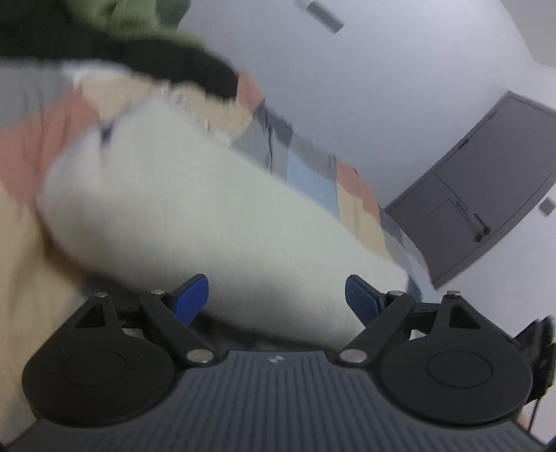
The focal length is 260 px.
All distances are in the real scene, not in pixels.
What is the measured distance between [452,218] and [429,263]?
0.334 metres

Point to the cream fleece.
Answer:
[208, 216]

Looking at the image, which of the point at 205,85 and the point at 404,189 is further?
the point at 404,189

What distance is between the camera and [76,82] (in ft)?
0.812

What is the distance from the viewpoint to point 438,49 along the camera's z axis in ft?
4.088

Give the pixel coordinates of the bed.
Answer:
[21,243]

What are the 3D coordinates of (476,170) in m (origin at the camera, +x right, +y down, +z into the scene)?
(1.374, -0.340, 1.367)

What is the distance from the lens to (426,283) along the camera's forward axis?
2.587 ft

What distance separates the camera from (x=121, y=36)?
33.2 centimetres

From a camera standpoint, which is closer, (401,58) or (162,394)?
(162,394)

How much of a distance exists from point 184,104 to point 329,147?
1501mm

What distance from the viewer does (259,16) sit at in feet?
4.231

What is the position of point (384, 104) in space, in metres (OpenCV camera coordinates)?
(0.744, -0.807, 1.557)

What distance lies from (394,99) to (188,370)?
1908 mm

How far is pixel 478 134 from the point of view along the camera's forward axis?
149.3 cm

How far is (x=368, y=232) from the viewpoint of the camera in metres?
0.663

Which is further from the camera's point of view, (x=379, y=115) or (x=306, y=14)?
(x=379, y=115)

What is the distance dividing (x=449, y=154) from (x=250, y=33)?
1722 mm

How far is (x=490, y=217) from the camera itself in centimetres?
111.5
